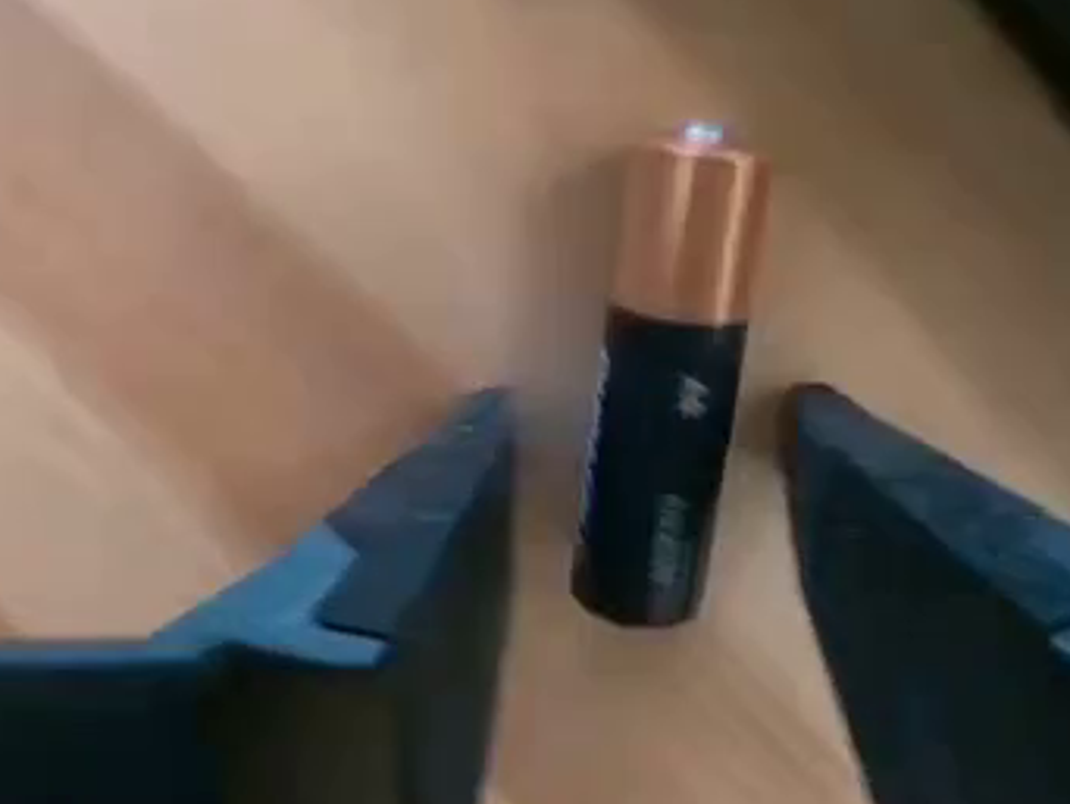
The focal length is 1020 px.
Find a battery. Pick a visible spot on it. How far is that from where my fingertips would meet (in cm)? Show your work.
Where the fingertips would meet: pixel (665, 429), depth ≈ 10.9 cm
Battery: pixel (696, 179), depth ≈ 8.7 cm
Forward = object depth − fingertip depth = 8.7 − 10.9 = -2.2 cm
Right of the fingertips ≈ 0.1 cm
Down from the fingertips ≈ -2.5 cm
Total distance = √(forward² + right² + down²) = √((-2.2)² + 0.1² + (-2.5)²) = 3.3 cm
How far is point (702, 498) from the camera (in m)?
0.10
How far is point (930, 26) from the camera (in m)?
0.10
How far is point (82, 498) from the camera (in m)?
0.11
